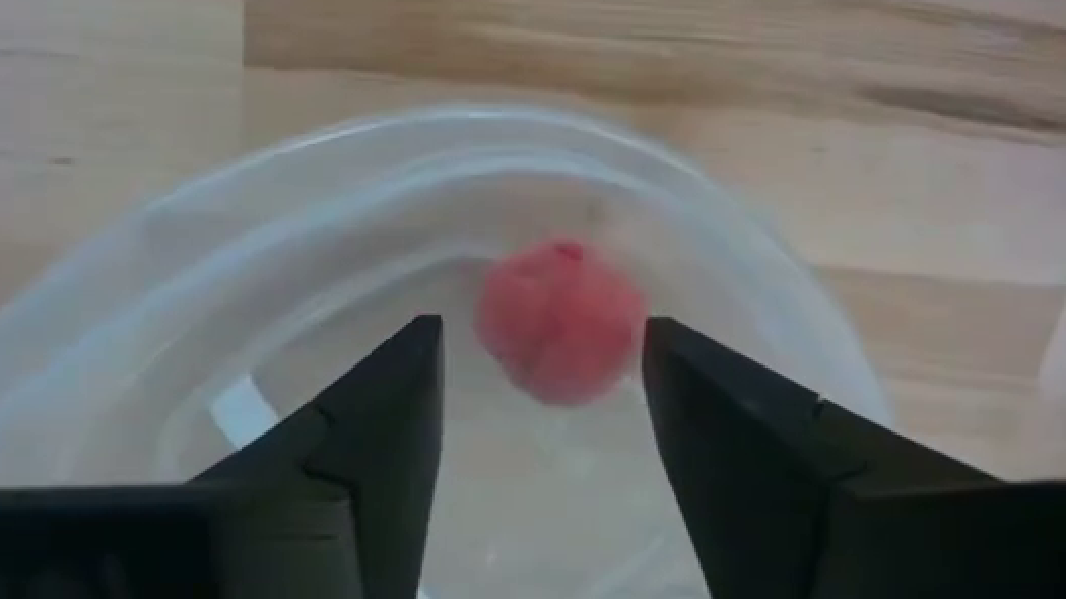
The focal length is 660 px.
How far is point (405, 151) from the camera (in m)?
0.135
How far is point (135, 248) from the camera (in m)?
0.135
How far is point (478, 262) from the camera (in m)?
0.141
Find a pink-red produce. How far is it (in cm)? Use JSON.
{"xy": [559, 319], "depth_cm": 13.7}
